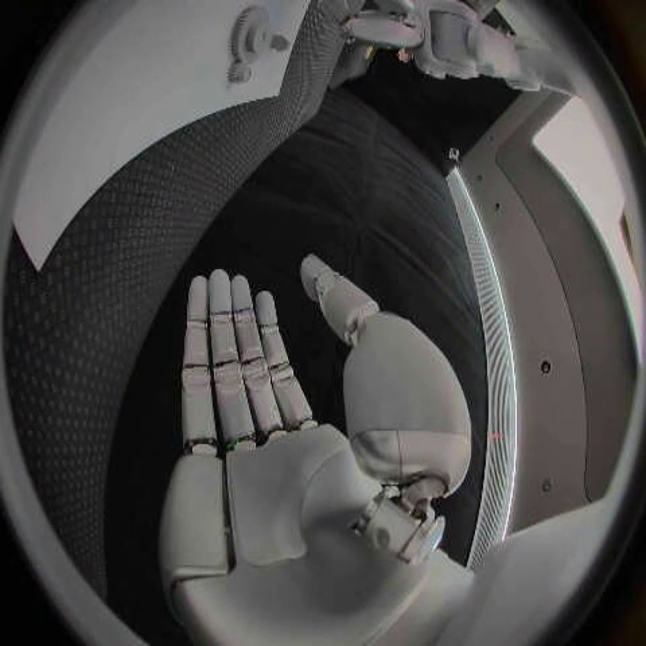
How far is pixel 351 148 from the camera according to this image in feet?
4.226

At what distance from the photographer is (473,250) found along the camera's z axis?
5.927 feet

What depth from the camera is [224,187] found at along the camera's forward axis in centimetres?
24.5

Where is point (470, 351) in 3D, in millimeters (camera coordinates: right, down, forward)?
(1263, 193, 1190)

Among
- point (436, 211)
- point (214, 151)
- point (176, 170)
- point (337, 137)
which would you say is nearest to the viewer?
point (176, 170)

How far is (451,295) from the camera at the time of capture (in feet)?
4.139

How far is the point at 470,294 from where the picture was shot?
146.3cm

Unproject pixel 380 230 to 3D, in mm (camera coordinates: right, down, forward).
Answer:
(402, -479, 1084)

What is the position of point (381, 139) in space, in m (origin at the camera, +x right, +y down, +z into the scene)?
(0.742, -1.725, 1.642)

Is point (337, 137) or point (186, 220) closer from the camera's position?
point (186, 220)

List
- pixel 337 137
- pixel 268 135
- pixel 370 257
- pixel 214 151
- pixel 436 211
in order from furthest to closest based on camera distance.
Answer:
pixel 436 211 > pixel 337 137 > pixel 370 257 > pixel 268 135 > pixel 214 151

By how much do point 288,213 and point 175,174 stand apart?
78.2 cm

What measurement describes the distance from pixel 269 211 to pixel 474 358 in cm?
175.3

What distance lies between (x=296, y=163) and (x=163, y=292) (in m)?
1.107

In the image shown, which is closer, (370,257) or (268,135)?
(268,135)

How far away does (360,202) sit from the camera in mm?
1087

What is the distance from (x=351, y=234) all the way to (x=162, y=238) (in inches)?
37.52

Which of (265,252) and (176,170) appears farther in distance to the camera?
(265,252)

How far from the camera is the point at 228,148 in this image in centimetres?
20.2

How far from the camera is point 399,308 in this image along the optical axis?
95.6 centimetres

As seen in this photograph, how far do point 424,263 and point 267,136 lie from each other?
1.287 meters

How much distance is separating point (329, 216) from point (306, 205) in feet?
0.444

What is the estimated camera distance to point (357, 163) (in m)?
1.235
